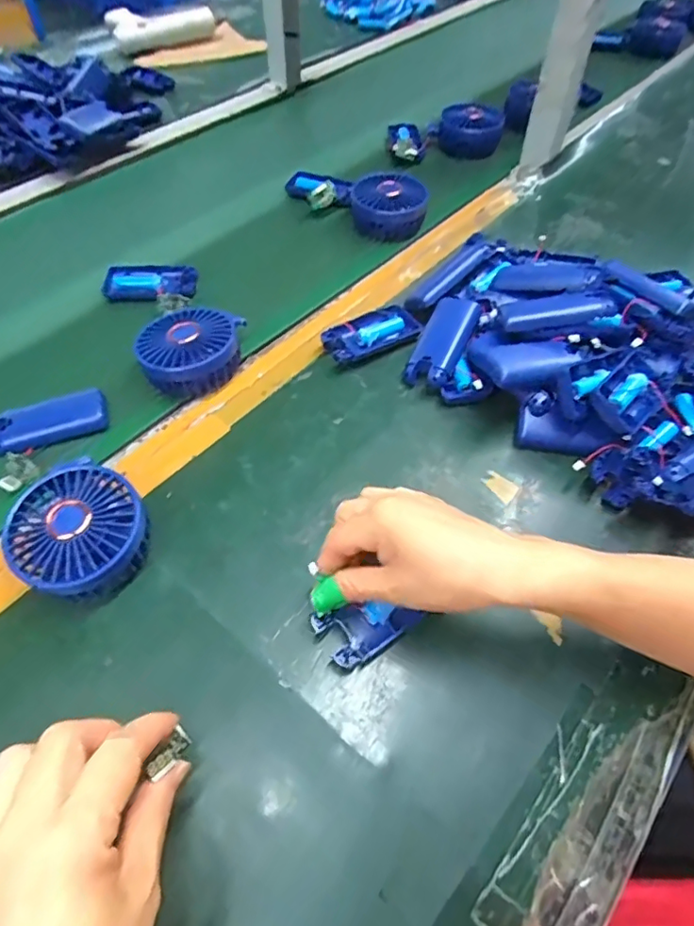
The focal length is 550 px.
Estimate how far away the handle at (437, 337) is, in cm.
50.9
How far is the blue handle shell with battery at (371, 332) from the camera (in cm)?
53.0
